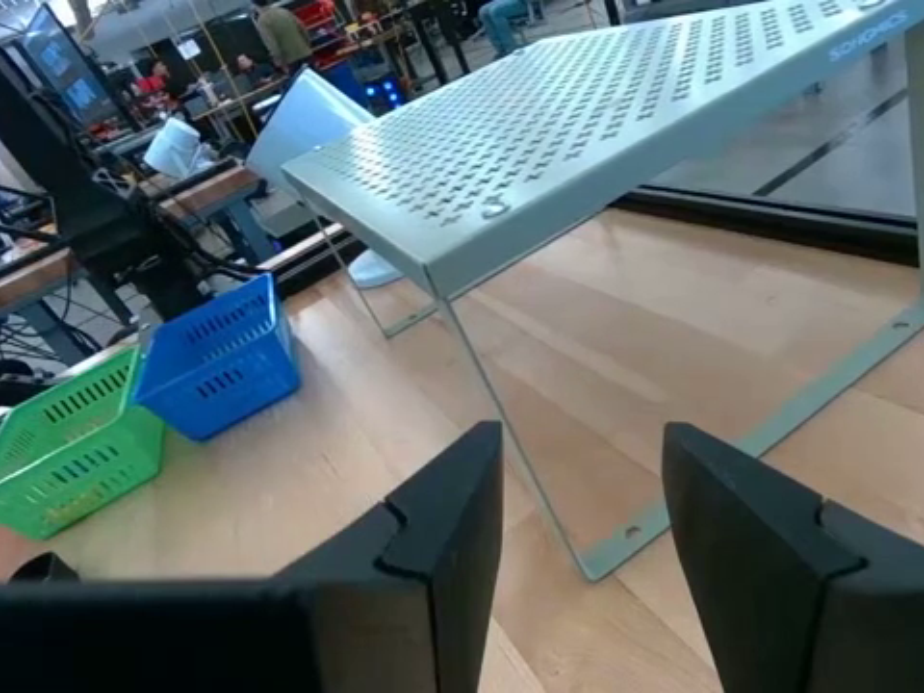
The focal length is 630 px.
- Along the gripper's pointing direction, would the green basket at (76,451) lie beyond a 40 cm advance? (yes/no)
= No.
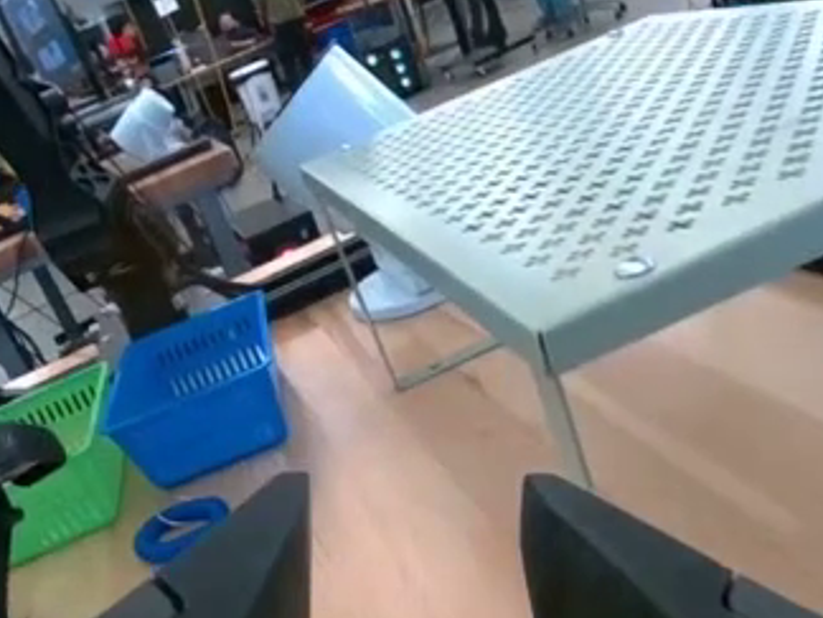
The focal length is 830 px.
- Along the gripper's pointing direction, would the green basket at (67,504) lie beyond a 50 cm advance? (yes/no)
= No.
